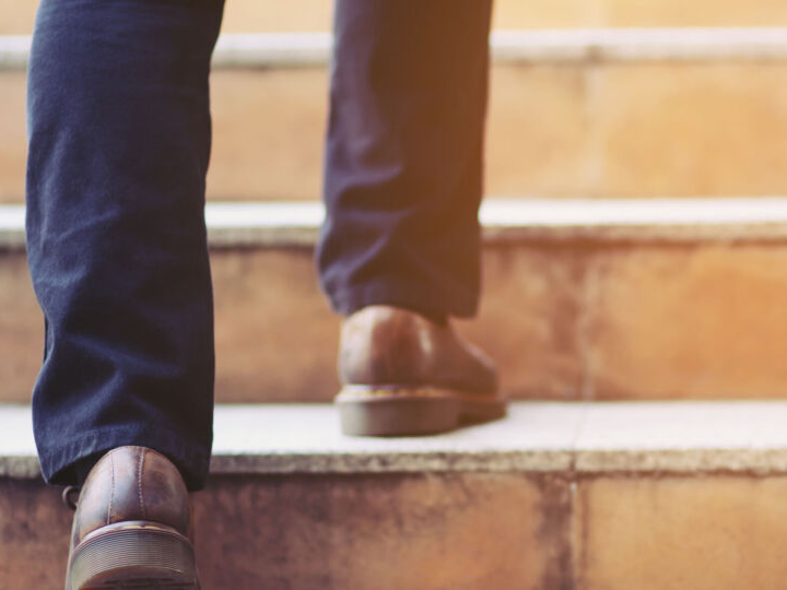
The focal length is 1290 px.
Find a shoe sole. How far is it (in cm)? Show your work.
Position in the image: (411, 410)
Edge pixels: (338, 410), (506, 410)
Span in the image = 506 - 338 = 168 px
Real span ~ 11.7 cm
Depth = focal length * real span / span in the image = 1290 * 11.7 / 168 = 89.8 cm
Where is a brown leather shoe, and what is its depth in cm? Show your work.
Position in the image: (411, 376)
Edge pixels: (340, 360), (505, 401)
Span in the image = sqrt((505 - 340)**2 + (401 - 360)**2) = 170 px
Real span ~ 12.1 cm
Depth = focal length * real span / span in the image = 1290 * 12.1 / 170 = 91.8 cm
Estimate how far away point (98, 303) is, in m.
0.732
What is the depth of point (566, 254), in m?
1.047
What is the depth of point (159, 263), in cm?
74.6
